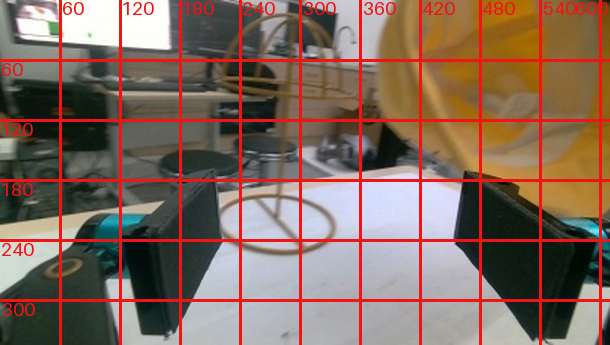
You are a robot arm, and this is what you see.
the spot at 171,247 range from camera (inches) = 2.8
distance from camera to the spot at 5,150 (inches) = 48.6
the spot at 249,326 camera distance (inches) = 10.3
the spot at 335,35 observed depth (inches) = 143.3
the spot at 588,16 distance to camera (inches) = 8.1
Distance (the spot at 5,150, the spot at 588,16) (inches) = 66.6
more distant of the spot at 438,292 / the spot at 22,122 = spot at 22,122
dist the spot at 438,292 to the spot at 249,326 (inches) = 7.7
